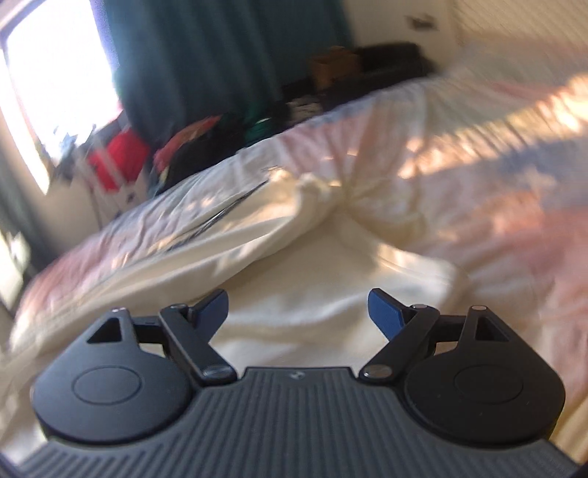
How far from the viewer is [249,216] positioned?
45.3 cm

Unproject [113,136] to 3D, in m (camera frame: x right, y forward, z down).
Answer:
(-0.933, 1.079, -0.473)

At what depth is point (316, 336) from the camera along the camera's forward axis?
0.24 metres

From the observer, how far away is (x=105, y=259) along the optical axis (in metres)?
0.53

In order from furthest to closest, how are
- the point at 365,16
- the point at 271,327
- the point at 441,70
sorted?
the point at 365,16 > the point at 441,70 > the point at 271,327

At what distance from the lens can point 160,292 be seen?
327mm

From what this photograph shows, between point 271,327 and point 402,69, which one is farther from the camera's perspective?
point 402,69

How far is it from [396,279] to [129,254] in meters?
0.52

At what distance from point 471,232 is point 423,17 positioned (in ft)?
4.29

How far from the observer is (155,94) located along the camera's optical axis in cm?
126.3

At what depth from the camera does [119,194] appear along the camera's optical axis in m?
1.16

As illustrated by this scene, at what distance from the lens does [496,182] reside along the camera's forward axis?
1.036ft

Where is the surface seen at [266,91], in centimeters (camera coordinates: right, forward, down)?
(-20.8, 153.1, -86.5)

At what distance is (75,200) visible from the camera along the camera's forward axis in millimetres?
1361

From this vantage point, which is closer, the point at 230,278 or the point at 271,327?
the point at 271,327

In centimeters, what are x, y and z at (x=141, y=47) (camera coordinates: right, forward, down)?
(-90.3, 109.5, -104.9)

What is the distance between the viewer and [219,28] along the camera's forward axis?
1233 mm

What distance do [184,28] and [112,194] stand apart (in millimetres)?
1028

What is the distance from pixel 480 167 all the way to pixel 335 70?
4.175ft

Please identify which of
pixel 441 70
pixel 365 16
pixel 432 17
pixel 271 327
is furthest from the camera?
pixel 365 16

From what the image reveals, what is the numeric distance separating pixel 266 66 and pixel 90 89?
45.72 inches

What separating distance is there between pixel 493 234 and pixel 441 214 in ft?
0.26

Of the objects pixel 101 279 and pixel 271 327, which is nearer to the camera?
pixel 271 327
